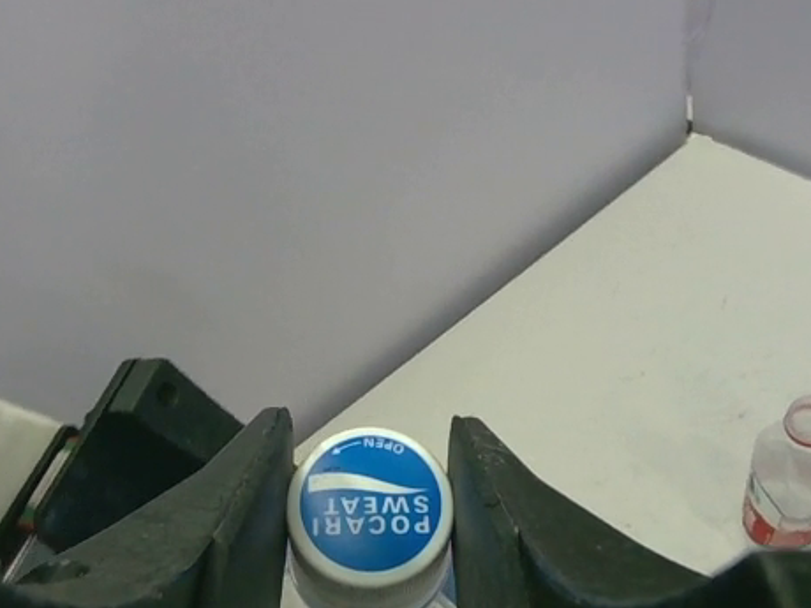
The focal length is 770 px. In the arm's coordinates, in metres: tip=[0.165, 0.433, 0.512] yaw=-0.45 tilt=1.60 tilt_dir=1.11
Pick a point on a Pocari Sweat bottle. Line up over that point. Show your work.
Pocari Sweat bottle: at (381, 499)
Spot straight below the gripper: below the picture
Error right in the picture ≈ 0.005 m
Error up in the picture ≈ -0.021 m, ignoring height (the point only appears above the landing spot because of the viewpoint)
Picture right, in the arm's axes = (cos(yaw), sin(yaw)) = (cos(-0.45), sin(-0.45)) = (0.900, -0.435)
Picture up, in the arm's axes = (-sin(yaw), cos(yaw)) = (0.435, 0.900)
Move = error right * picture right + error up * picture up = 0.005 * (0.900, -0.435) + (-0.021) * (0.435, 0.900) = (-0.005, -0.021) m
Target = tip + move = (0.165, 0.433) + (-0.005, -0.021) = (0.160, 0.412) m
Distance to move = sqrt((-0.005)^2 + (-0.021)^2) = 0.022 m
Already lined up (within 0.02 m)? 0.022 >= 0.02, so no
